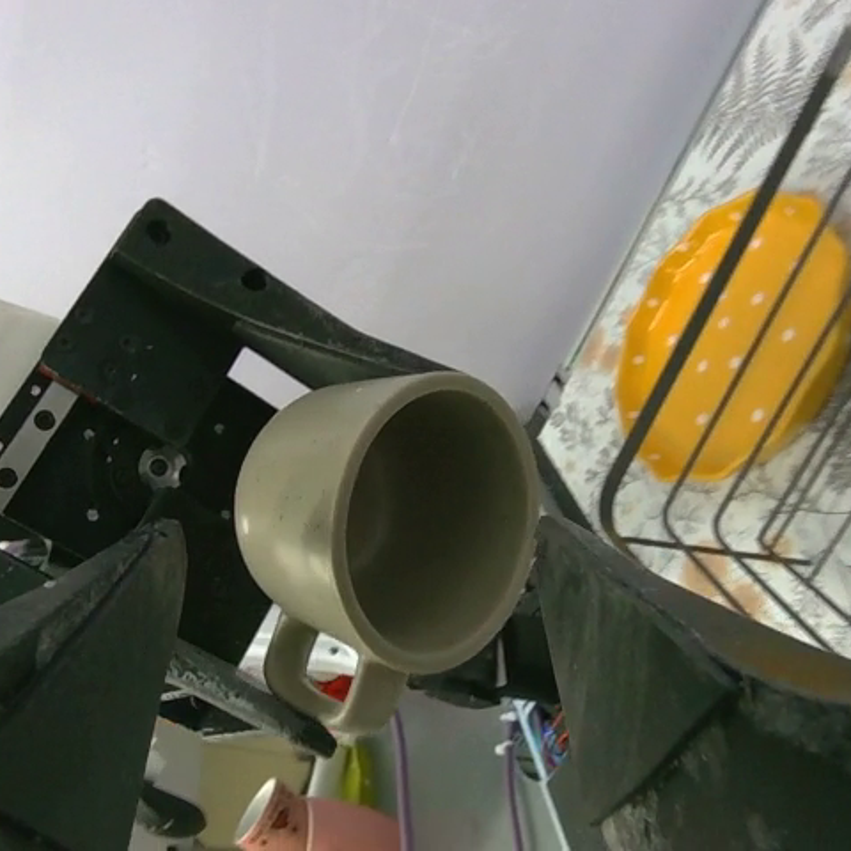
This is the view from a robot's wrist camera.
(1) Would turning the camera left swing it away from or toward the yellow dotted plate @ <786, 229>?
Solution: away from
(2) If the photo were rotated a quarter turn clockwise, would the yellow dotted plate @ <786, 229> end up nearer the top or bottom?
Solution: bottom
